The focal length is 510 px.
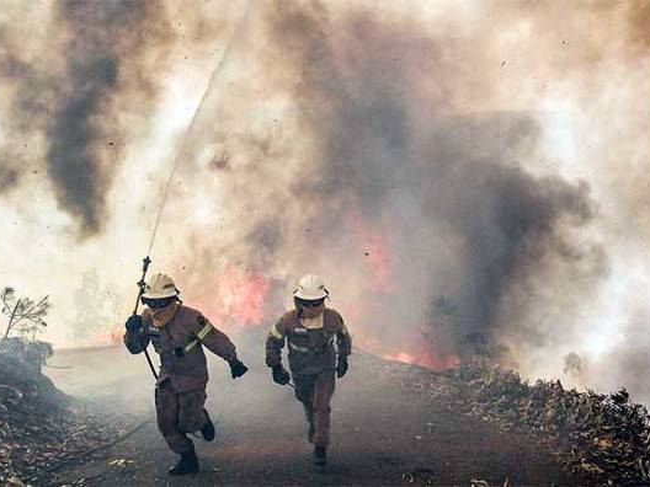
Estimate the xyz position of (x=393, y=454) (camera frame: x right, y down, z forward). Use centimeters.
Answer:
(94, 290, 701)

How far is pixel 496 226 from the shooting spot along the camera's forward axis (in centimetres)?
2059

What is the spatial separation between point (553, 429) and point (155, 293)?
6.13 meters

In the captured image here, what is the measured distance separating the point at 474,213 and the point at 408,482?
638 inches

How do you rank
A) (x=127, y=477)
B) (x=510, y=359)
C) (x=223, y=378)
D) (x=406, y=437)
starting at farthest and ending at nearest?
(x=510, y=359) > (x=223, y=378) > (x=406, y=437) > (x=127, y=477)

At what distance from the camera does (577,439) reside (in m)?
7.17

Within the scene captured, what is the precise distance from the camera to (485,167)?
70.4ft

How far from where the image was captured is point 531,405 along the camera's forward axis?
8.60 m

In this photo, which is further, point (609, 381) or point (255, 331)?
point (609, 381)

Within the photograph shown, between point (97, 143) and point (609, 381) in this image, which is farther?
point (609, 381)

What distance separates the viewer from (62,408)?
9.34 metres

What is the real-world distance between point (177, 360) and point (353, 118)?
1692 cm

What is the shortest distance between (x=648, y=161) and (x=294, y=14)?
53.2ft

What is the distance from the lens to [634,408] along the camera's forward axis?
23.5 feet

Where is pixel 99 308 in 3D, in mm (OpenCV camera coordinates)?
(-12902, 3703, 30177)

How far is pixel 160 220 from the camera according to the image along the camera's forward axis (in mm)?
22556

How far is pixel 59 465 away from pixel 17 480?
817mm

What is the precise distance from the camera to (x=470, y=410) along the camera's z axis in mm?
9024

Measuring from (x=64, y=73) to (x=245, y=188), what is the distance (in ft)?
22.7

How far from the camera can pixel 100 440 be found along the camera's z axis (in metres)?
8.03

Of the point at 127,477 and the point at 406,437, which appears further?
the point at 406,437

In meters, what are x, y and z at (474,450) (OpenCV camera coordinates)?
(2.09, 2.90, 7.07)

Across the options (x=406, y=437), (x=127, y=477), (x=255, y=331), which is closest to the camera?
(x=127, y=477)
